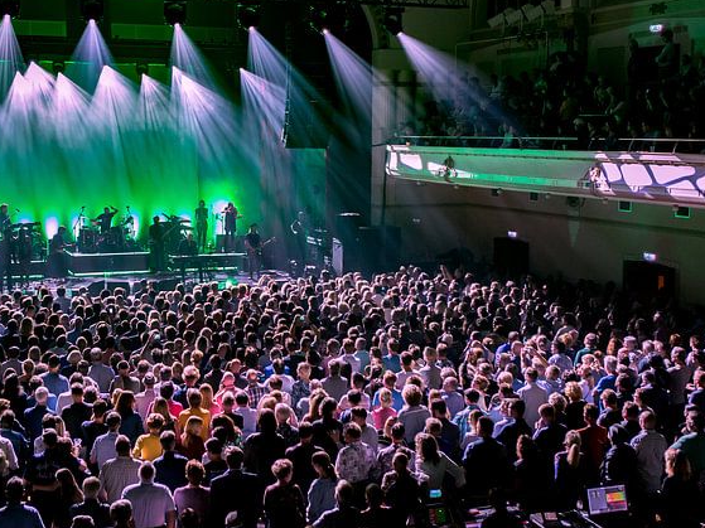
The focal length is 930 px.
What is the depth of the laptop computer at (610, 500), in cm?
692.2
